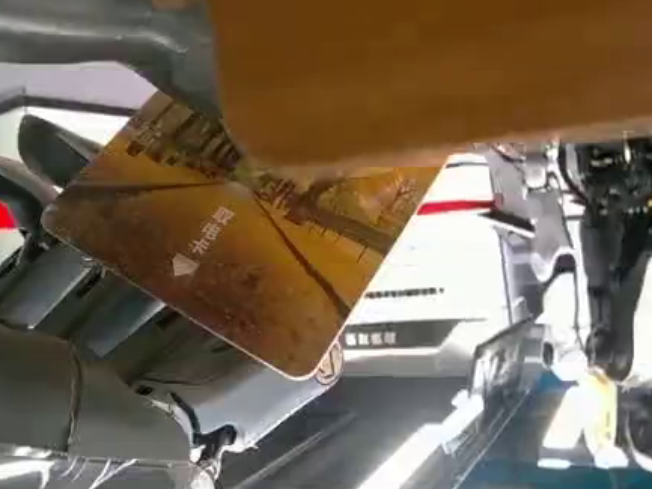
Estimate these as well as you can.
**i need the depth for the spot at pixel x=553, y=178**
~1949mm

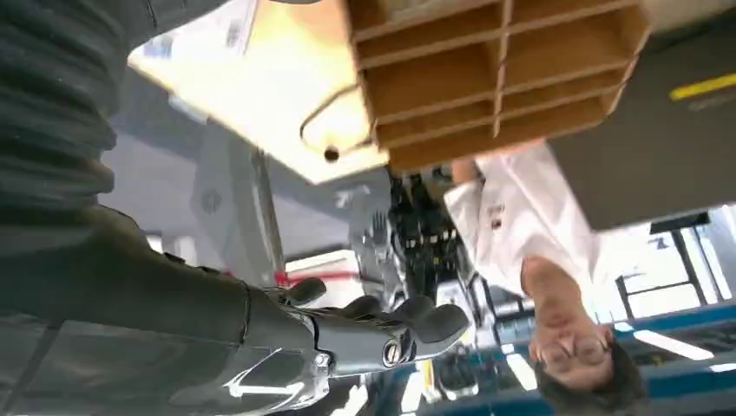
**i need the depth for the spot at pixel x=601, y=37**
~281mm

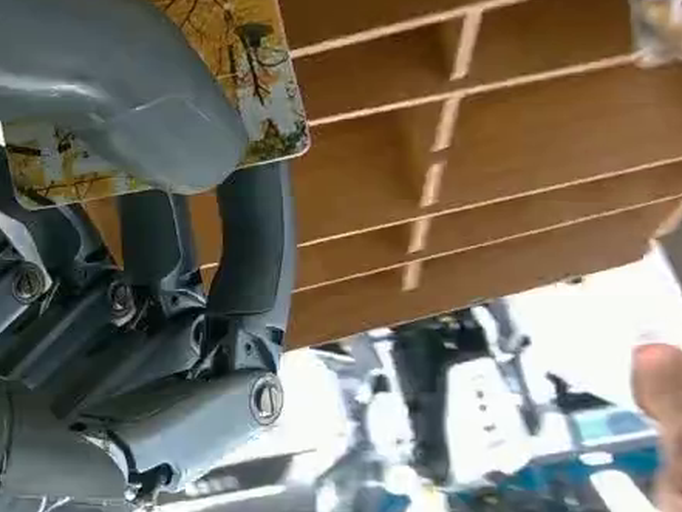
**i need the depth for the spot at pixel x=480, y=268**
~278mm

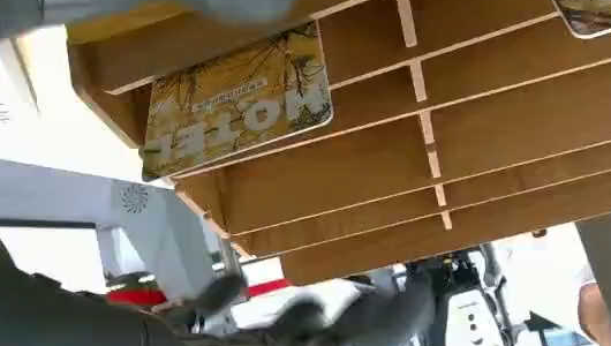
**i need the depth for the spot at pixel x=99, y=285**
~3876mm

